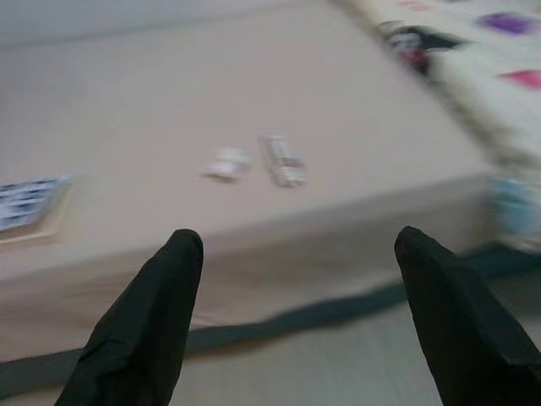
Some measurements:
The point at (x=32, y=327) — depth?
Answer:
57 centimetres
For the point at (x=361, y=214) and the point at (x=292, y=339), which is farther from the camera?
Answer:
the point at (x=292, y=339)
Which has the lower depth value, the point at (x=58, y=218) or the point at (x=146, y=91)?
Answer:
the point at (x=58, y=218)
